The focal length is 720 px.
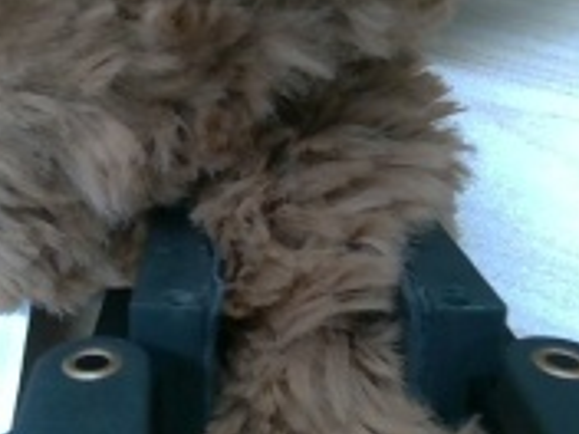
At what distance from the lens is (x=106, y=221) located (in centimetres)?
7.9

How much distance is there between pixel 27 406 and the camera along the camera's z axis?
63mm

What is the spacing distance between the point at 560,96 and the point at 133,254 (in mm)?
106

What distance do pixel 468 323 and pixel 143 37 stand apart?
4.4 centimetres

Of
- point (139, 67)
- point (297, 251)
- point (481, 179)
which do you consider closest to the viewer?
point (139, 67)

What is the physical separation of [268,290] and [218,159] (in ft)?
0.052

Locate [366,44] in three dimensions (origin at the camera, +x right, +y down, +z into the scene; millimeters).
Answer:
(7, -17, 71)

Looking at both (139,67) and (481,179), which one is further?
(481,179)

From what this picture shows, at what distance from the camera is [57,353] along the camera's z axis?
0.071 m

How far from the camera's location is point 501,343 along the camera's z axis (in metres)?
0.077

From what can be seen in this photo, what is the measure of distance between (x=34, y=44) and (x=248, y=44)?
19 mm

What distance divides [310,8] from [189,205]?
0.101 ft

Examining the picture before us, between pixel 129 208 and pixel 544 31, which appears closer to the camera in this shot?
pixel 129 208

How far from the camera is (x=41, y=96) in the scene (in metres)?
0.064

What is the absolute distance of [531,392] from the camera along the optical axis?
2.74 inches

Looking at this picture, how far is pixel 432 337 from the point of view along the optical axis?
0.249 feet

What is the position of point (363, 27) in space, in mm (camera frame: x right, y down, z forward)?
(7, -18, 69)

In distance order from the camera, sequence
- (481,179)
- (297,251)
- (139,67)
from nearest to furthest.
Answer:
(139,67) → (297,251) → (481,179)

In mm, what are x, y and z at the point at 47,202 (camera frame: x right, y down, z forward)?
(-26, -2, 74)

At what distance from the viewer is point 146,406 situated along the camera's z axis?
6.4 cm

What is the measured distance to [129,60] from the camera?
6.2cm

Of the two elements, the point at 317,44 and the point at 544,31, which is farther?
the point at 544,31

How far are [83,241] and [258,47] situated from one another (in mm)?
31
